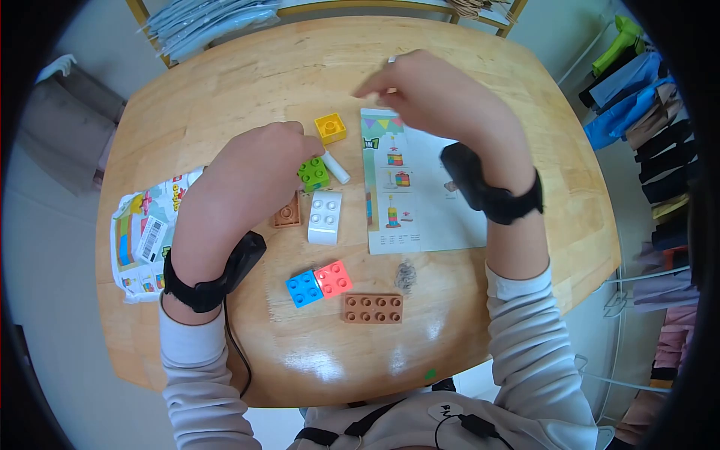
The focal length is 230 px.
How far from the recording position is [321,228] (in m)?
0.24

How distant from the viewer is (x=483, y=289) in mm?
256

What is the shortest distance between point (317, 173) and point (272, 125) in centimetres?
10.4

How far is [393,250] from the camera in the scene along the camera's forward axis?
26.0 centimetres

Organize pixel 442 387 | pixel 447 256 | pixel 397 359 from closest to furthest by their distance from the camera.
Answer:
pixel 397 359, pixel 447 256, pixel 442 387

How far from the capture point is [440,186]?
10.82 inches

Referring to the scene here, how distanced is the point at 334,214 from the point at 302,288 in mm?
85

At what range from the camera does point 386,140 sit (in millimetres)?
287

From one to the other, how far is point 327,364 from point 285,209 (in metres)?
0.18

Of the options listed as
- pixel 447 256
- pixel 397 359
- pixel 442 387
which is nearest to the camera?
pixel 397 359

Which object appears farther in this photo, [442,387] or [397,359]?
[442,387]

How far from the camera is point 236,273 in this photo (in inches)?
7.18

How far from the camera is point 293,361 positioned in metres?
0.23

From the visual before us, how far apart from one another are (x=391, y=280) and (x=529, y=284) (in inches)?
6.04

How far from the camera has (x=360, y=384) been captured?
0.23m

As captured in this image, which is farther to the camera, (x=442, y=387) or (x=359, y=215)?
(x=442, y=387)

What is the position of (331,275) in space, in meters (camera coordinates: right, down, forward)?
(-0.024, 0.043, 0.233)

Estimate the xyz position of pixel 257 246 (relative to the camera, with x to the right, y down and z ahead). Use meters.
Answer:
(-0.085, 0.011, 0.189)

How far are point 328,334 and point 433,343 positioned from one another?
0.406 ft

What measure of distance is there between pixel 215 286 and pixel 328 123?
225mm

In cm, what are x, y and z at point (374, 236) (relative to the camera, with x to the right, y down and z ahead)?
(2.2, 0.4, 26.4)

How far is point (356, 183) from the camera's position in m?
0.28
